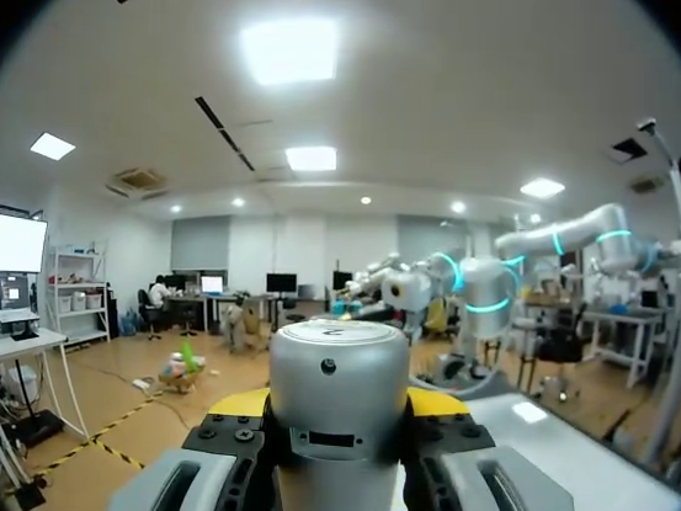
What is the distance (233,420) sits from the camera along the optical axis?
70 millimetres

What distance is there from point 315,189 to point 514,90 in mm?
3193

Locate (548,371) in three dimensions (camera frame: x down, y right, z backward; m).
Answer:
(1.306, 2.484, -2.133)

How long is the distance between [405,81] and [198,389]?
3.32 m

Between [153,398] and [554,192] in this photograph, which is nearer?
[153,398]

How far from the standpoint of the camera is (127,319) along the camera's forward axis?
3557 millimetres

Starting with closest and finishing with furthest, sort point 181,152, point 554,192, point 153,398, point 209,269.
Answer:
1. point 153,398
2. point 181,152
3. point 554,192
4. point 209,269

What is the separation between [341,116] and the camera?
90.62 inches

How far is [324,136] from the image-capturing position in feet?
8.74

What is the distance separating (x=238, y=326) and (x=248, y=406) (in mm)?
3640

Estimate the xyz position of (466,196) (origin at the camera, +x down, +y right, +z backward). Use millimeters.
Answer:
(-1106, 2248, -4252)

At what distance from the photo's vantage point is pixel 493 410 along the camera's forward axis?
1.624ft

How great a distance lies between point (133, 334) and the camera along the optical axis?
358.9cm

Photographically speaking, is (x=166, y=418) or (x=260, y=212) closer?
(x=166, y=418)

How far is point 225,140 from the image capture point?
254.2 cm

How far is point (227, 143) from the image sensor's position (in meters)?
2.61

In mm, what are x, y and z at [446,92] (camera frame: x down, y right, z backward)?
(-1419, 889, -1792)

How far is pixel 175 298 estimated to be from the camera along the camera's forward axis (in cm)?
431.7

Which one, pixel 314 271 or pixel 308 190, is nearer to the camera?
pixel 308 190

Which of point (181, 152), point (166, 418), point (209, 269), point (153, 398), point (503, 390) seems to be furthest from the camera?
point (209, 269)

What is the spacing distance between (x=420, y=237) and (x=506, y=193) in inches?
76.44

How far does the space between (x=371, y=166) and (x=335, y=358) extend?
3.63 metres

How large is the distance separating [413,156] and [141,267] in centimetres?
521.4
